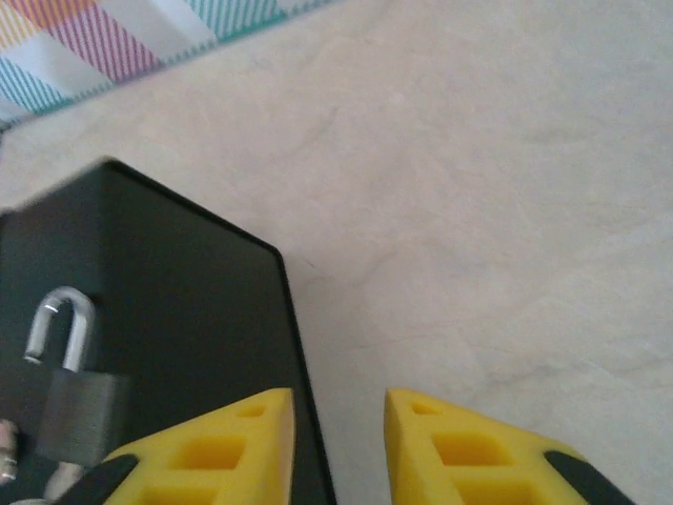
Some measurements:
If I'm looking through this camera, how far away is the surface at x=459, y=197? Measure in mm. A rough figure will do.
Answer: approx. 293 mm
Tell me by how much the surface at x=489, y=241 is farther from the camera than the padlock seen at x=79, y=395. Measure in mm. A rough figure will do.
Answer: approx. 138 mm
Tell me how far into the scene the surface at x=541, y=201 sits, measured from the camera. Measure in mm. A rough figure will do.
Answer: approx. 269 mm
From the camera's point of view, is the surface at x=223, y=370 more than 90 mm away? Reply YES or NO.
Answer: YES
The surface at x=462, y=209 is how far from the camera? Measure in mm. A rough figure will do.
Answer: approx. 290 mm
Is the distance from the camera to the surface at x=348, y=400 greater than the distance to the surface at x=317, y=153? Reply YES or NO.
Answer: NO
